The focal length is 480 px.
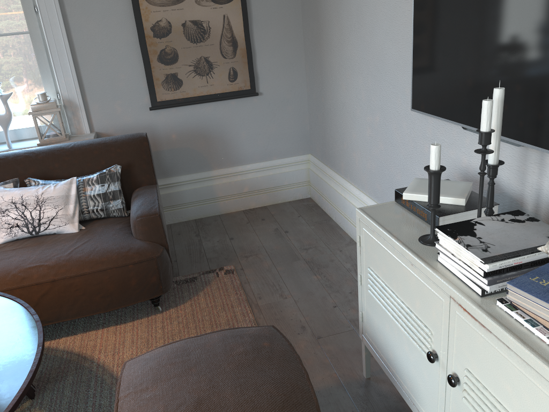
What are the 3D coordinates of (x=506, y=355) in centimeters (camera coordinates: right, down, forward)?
(50, 33, 103)

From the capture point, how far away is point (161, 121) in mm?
3421

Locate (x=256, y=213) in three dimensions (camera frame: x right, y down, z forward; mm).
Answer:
(-143, 84, 3685)

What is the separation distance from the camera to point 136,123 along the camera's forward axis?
3380 millimetres

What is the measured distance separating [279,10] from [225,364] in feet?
8.77

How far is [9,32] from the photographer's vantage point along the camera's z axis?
9.94 ft

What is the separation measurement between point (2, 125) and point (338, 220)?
7.47 feet

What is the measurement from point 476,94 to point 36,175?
7.67 feet

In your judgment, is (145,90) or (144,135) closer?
(144,135)

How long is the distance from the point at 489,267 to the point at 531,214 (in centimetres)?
62

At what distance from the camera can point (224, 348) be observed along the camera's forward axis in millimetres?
1544

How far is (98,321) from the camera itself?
8.25ft

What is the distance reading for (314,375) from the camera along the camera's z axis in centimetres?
201

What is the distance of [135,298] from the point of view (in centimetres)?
238

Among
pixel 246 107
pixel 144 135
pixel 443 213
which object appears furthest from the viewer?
pixel 246 107

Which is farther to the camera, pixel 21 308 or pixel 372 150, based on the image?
pixel 372 150

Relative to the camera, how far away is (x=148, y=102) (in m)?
3.35

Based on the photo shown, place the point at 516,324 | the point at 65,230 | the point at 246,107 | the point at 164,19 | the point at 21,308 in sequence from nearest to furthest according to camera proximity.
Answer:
the point at 516,324 → the point at 21,308 → the point at 65,230 → the point at 164,19 → the point at 246,107

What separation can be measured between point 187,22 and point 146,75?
46cm

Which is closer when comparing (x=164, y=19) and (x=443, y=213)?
(x=443, y=213)

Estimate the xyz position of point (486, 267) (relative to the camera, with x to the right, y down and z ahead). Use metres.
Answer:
(0.49, 0.15, 1.11)

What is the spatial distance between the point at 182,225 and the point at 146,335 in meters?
1.35

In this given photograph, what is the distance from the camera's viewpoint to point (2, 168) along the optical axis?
2685 millimetres
